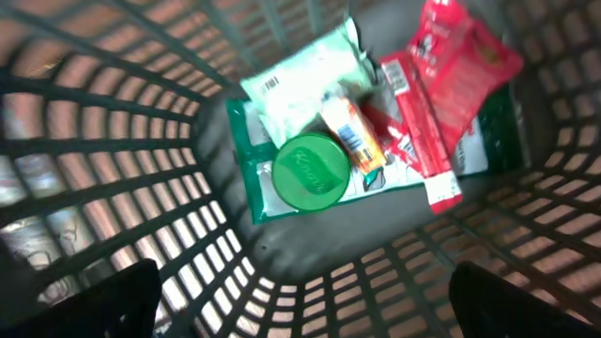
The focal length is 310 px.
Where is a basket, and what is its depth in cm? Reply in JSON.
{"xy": [124, 69], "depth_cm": 20.8}
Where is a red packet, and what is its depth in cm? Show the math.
Location: (443, 191)
Edge pixels: (395, 54), (448, 207)
Size in the image = sqrt((448 - 395)^2 + (207 - 54)^2) = 162 px
Real size ≈ 15.4 cm
Distance = focal length * real size / size in the image = 310 * 15.4 / 162 = 29.5 cm
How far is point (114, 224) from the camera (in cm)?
20.1
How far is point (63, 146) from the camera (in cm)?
18.4
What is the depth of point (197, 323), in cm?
22.7
